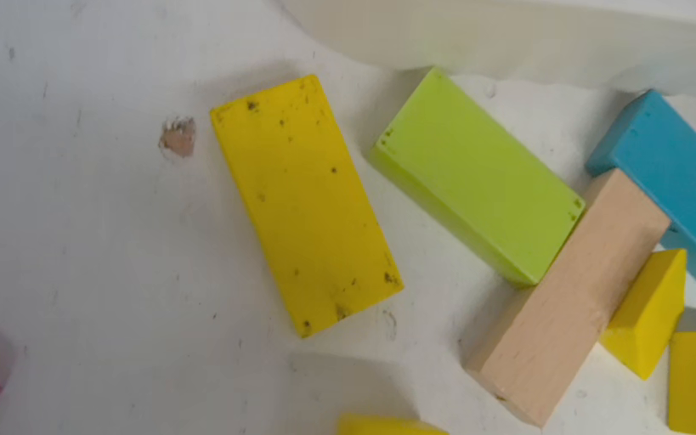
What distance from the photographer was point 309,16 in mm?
165

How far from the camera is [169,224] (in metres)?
0.16

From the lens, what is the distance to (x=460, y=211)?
0.17m

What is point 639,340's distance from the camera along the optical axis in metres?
0.17

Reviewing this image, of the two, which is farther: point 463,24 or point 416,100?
point 416,100

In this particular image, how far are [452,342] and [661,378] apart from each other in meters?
0.08

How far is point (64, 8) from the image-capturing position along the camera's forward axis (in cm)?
16.6

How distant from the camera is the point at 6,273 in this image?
0.15 m

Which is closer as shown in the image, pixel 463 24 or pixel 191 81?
pixel 463 24

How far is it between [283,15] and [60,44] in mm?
63

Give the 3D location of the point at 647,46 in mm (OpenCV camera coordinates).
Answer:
(81, -43, 148)

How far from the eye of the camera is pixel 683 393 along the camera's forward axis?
0.18 m

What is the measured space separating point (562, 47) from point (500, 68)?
0.076ft

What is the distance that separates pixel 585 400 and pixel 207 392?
0.12m

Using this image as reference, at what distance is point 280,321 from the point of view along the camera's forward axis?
16.7 centimetres

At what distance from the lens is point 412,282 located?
0.18m

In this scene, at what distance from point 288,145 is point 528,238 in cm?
7.6

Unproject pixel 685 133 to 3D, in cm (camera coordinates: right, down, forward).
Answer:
(11.7, -2.7, 18.9)

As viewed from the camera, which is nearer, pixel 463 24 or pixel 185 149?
pixel 463 24

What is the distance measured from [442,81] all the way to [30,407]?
139mm

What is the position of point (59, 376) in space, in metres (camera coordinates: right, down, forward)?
(-0.073, 0.039, 0.151)
